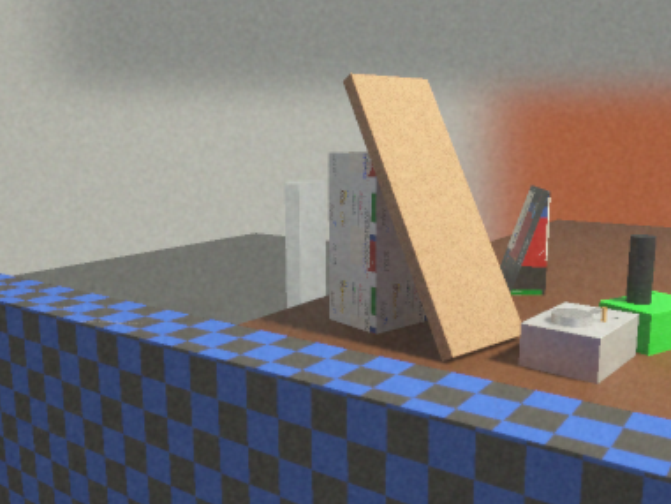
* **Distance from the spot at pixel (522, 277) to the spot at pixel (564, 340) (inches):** 10.2
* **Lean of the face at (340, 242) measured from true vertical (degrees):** 0
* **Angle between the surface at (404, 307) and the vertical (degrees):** 0
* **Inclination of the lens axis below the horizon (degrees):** 10
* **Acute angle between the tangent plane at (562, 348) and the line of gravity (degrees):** 0
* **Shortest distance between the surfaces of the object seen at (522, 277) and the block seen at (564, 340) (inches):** 6.6
